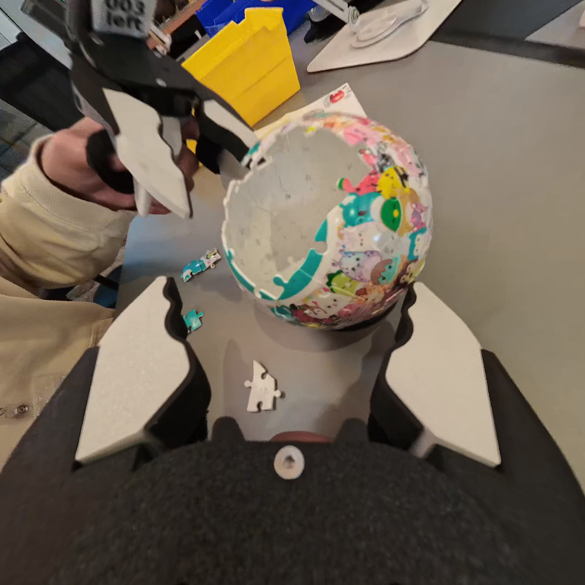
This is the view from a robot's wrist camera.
The distance from the camera to the printed sheet at (342,98) is 37.2 cm.
The yellow bin at (250,63) appears at a camera distance of 39.0 cm.
The actual distance between the surface at (46,154) and the yellow bin at (250,63) is close to 33.8 cm.
distance from the white base plate at (380,47) to the printed sheet at (342,98) is roughly 11.6 cm
As far as I can tell, the white base plate at (380,47) is 39.0 cm from the camera.
In this image, the depth of the surface at (571,3) is roughly 26.2 cm.
The depth of the surface at (429,17) is 36.7 cm.
The range offset of the surface at (46,154) beyond the surface at (178,383) is 13.9 cm.
